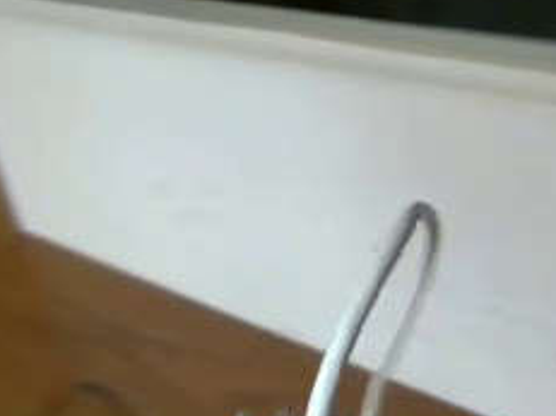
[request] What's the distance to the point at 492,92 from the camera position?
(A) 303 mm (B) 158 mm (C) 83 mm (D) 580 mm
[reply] (D)
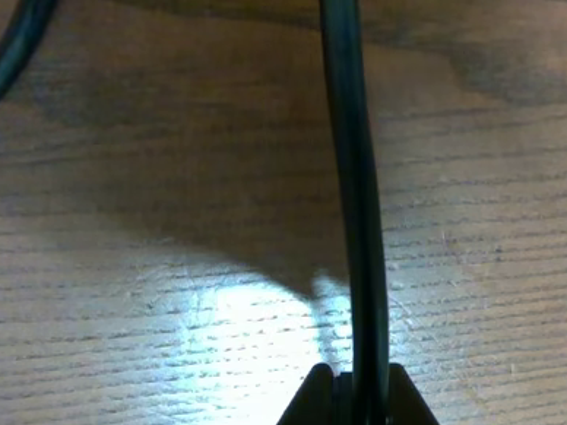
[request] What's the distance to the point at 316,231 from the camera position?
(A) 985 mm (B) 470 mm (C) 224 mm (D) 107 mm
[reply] (D)
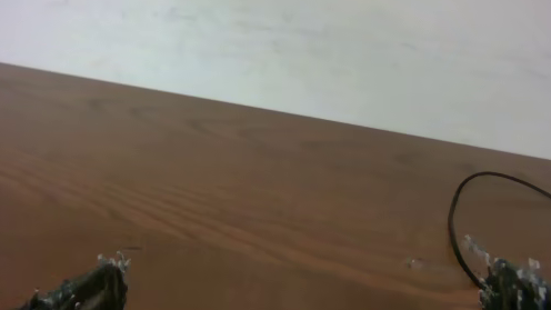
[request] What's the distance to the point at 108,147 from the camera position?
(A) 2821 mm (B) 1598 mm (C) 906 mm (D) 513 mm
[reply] (D)
